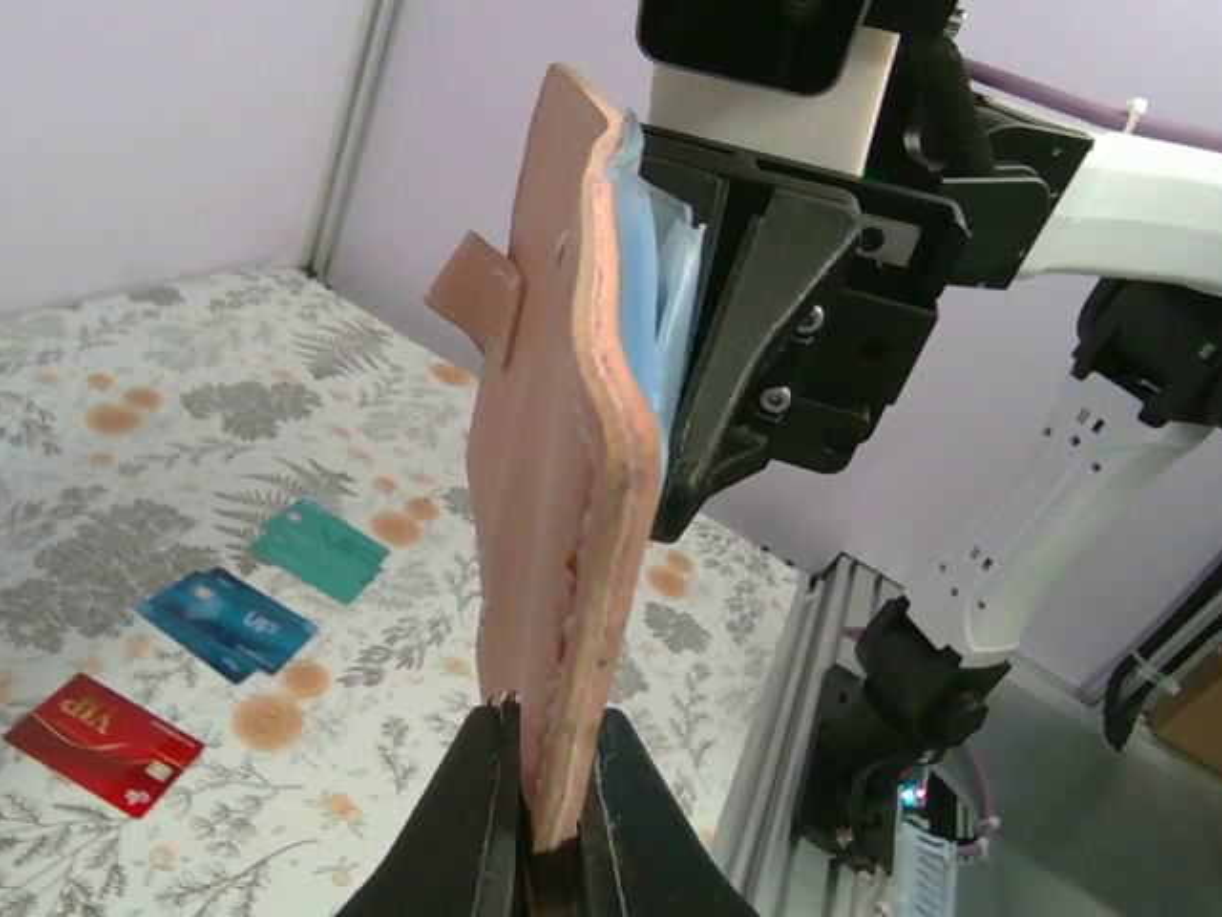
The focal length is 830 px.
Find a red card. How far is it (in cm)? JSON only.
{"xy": [88, 734], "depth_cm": 43.7}
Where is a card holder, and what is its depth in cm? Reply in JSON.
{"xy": [573, 581], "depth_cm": 7.3}
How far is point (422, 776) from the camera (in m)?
0.49
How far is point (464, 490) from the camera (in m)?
0.75
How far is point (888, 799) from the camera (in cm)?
60.5
